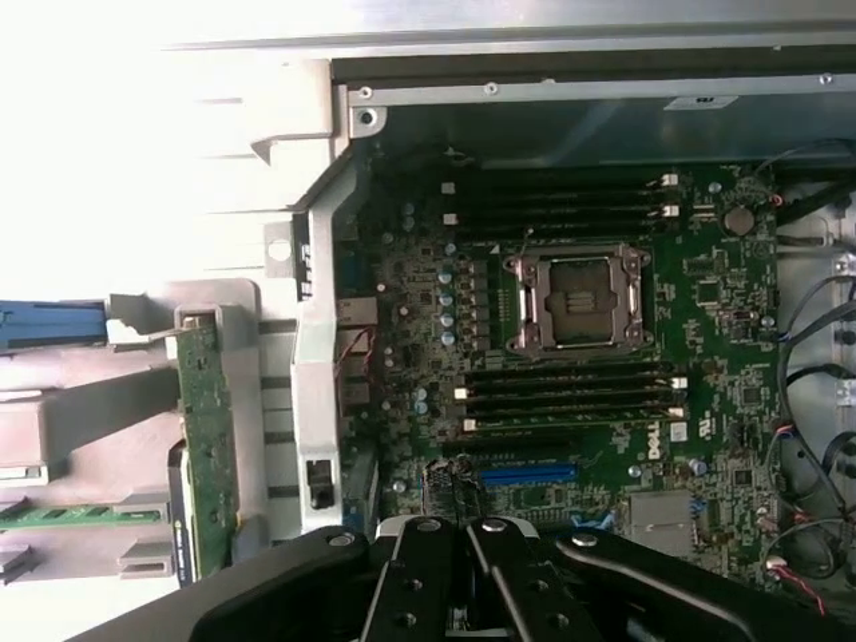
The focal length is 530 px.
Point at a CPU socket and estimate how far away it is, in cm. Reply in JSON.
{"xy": [581, 293], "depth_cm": 36.0}
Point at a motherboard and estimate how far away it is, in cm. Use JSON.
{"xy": [559, 335], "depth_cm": 35.9}
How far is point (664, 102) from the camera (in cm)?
24.5
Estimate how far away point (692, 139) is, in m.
0.308
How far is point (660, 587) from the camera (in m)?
0.087
